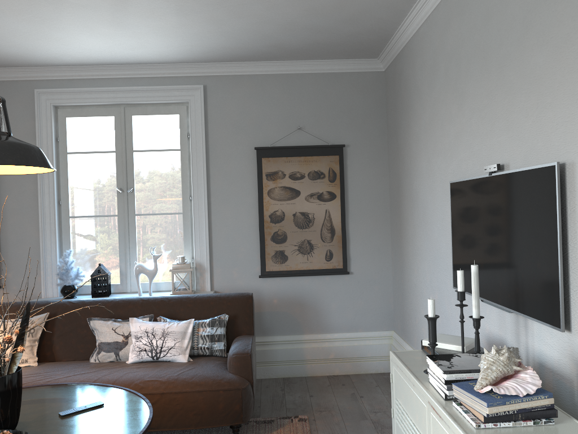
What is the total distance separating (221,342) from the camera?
358 cm

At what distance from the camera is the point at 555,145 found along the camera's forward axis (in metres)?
1.85

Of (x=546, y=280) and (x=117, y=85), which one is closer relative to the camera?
(x=546, y=280)

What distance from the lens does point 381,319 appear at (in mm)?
4426

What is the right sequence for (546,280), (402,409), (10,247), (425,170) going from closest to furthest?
(546,280) → (402,409) → (425,170) → (10,247)

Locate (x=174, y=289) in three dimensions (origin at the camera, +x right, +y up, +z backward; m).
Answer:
(-0.96, -0.63, -4.19)

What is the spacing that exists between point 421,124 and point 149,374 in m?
2.44

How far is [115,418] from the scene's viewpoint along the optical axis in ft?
7.75

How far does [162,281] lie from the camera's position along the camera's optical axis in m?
4.40

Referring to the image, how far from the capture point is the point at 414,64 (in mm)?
3553

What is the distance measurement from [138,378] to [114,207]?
5.80 ft

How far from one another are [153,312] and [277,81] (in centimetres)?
220

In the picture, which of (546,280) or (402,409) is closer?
(546,280)

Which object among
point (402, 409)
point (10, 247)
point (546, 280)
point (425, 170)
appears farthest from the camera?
point (10, 247)

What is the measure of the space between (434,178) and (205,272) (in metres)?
2.15

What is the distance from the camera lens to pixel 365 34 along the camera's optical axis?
12.3ft

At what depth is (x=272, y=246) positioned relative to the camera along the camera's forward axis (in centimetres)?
436

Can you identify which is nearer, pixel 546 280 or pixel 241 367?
pixel 546 280

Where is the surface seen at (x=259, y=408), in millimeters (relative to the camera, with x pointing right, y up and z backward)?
(-213, -1430, -3673)

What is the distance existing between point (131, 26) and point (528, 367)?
3.13 m

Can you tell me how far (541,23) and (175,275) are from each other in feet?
10.5

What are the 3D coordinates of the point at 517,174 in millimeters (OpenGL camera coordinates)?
(944, 160, -2064)

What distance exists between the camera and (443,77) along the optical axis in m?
2.99
